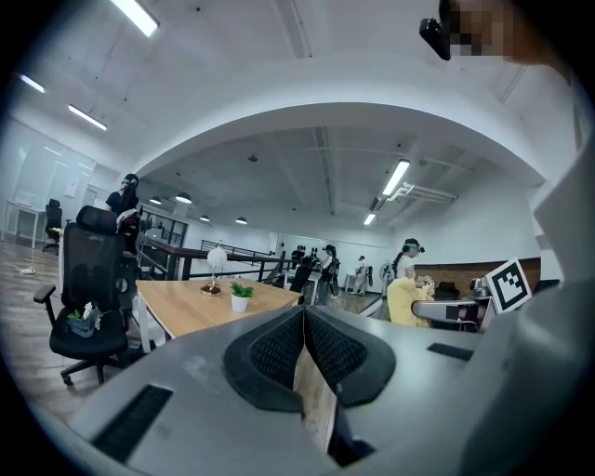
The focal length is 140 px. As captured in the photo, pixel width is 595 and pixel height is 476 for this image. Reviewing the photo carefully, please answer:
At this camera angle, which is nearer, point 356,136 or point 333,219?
point 356,136

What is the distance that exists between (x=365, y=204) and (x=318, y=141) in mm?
3120

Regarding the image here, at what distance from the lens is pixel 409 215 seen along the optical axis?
14.058 feet

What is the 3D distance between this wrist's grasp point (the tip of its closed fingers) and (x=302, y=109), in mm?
1165

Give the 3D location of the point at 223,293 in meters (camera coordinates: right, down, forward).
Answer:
(-0.580, 0.434, 0.955)

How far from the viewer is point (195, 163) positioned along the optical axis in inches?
137.42

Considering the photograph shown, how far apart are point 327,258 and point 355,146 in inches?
97.19

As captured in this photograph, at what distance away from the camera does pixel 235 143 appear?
277.7 centimetres

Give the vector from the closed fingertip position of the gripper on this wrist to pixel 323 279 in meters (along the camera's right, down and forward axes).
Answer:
(0.546, 0.918, 2.970)

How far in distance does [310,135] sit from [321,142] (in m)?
0.25

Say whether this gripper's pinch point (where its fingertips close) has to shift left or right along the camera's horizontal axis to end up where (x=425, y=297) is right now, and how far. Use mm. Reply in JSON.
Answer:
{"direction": "right", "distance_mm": 203}

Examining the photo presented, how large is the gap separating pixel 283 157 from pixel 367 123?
8.960 feet

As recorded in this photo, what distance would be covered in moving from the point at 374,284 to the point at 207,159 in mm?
7217

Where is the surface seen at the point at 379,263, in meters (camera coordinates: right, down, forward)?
(3.258, 1.097, 5.204)

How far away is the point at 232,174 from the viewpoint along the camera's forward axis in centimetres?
411.2

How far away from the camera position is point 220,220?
6.15 metres

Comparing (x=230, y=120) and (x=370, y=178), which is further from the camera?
(x=370, y=178)

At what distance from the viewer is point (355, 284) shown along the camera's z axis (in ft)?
16.37

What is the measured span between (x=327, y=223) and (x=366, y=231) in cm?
167.7

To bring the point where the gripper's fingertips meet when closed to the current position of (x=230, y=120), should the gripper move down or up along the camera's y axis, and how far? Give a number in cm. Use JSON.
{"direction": "up", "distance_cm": 106.2}

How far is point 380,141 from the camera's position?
2.09 m

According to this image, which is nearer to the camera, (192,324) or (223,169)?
(192,324)

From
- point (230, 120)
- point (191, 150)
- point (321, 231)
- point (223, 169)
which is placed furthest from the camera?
point (321, 231)

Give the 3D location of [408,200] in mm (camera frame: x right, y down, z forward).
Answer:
(3205, -1070, 3457)

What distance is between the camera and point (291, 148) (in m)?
2.81

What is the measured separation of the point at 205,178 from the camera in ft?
14.29

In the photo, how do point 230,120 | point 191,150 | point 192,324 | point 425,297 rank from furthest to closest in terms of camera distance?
1. point 191,150
2. point 230,120
3. point 192,324
4. point 425,297
